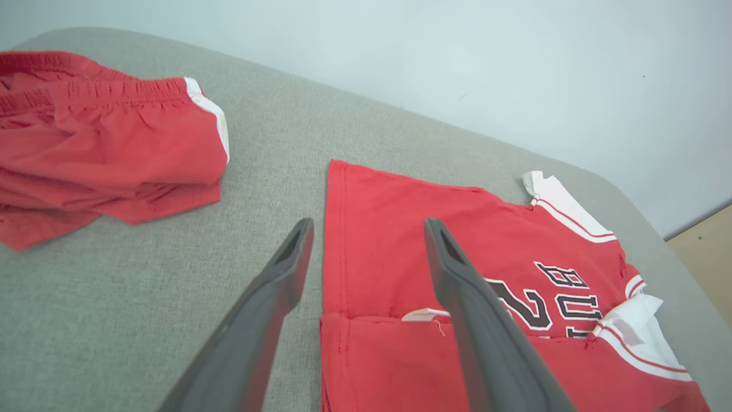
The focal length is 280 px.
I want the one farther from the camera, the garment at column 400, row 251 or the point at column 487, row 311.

The garment at column 400, row 251.

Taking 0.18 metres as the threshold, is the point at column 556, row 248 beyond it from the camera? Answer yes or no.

Yes.

